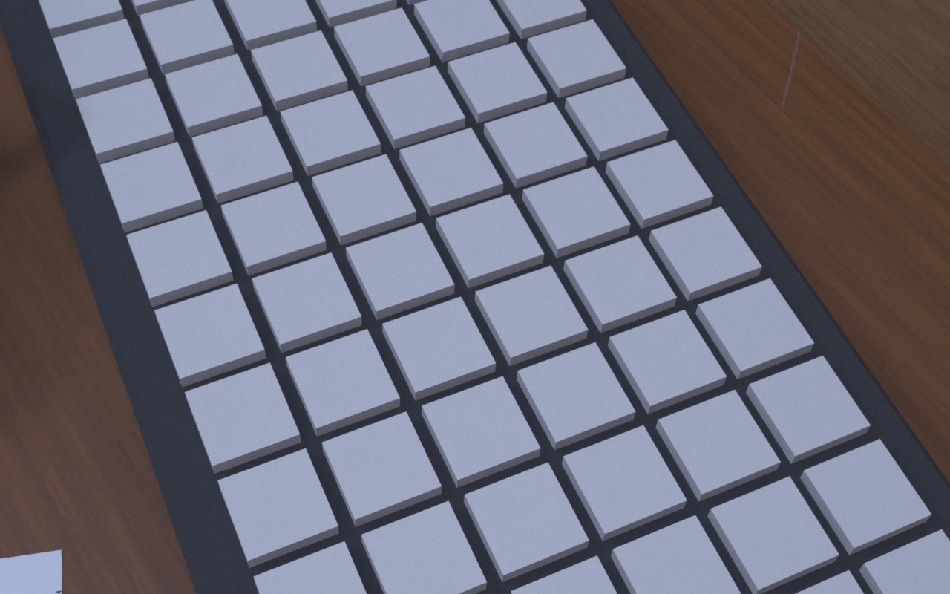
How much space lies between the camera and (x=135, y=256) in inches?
10.04

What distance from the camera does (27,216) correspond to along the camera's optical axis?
280 millimetres

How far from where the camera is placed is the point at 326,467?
235mm

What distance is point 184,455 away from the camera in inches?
9.25

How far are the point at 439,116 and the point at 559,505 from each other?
91 millimetres

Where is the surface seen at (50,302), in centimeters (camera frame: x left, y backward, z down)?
(8.5, -26.8, 0.1)

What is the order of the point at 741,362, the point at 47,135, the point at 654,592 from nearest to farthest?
the point at 654,592 < the point at 741,362 < the point at 47,135

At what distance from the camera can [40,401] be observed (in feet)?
0.84

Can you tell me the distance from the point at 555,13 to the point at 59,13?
10.9 centimetres

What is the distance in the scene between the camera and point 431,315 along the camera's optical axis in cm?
25.0

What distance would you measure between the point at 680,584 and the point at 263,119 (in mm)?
127

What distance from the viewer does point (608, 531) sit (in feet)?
0.74

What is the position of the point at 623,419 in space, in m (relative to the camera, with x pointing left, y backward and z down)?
(-0.027, -0.241, 0.022)

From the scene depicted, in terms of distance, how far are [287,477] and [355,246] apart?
0.166 ft

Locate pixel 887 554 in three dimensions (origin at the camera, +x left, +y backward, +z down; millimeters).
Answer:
(-70, -226, 44)

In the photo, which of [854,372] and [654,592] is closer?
[654,592]

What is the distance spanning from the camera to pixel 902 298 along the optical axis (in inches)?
10.92

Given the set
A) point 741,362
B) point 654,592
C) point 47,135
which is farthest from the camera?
point 47,135

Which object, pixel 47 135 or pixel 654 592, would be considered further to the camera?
pixel 47 135

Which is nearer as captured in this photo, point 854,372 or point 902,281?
point 854,372

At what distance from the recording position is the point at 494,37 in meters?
0.29

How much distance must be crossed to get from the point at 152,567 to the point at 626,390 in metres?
0.09

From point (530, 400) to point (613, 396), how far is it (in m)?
0.01
